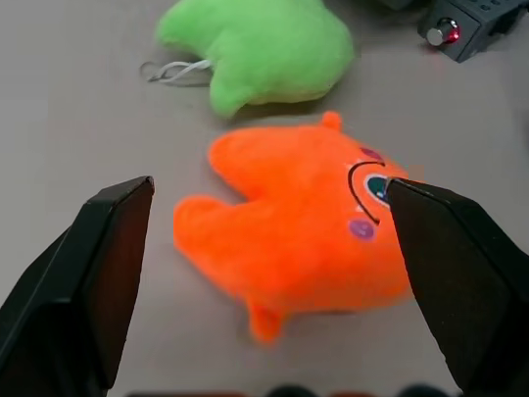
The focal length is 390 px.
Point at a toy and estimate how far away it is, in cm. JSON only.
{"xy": [309, 245], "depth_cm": 14.6}
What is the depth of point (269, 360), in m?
0.16
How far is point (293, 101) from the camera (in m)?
0.22
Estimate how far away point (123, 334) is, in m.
0.08
